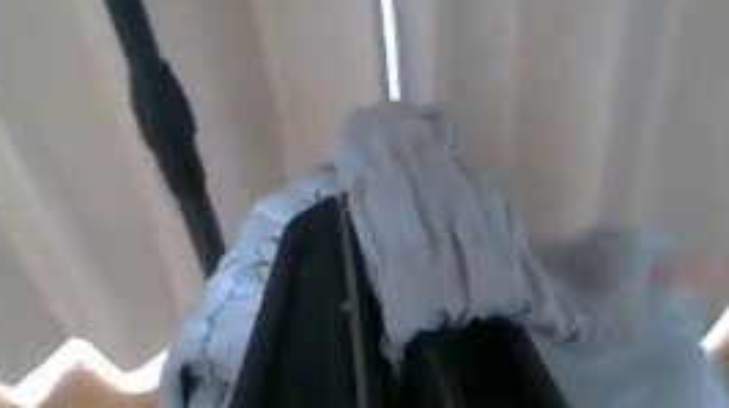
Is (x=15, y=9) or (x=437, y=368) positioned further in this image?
(x=15, y=9)

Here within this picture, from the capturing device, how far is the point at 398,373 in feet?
0.299

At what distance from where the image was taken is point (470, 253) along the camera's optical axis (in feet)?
0.319

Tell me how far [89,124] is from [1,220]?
208mm

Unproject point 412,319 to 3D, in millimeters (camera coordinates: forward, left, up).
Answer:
(89, -5, -11)

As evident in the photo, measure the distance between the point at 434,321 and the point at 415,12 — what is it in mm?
711

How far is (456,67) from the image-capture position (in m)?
0.837

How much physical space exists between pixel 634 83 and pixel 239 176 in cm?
40.2

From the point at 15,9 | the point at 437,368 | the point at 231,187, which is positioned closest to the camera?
the point at 437,368

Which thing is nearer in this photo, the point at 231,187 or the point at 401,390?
the point at 401,390

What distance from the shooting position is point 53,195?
93.8 centimetres

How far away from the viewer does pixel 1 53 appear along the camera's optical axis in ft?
2.560

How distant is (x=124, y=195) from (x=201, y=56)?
227mm

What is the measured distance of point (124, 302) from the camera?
1.129 m

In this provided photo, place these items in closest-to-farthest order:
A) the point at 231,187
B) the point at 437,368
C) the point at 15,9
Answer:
1. the point at 437,368
2. the point at 15,9
3. the point at 231,187

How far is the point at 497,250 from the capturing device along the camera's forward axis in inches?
3.91

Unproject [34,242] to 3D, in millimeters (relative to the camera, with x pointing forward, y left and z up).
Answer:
(1015, 386, -44)

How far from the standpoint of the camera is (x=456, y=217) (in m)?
0.103

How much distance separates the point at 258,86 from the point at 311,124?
0.260ft

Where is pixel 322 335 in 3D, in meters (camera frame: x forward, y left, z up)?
(0.089, 0.004, -0.013)

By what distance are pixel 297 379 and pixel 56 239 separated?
0.983m

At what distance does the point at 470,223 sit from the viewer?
4.00 inches
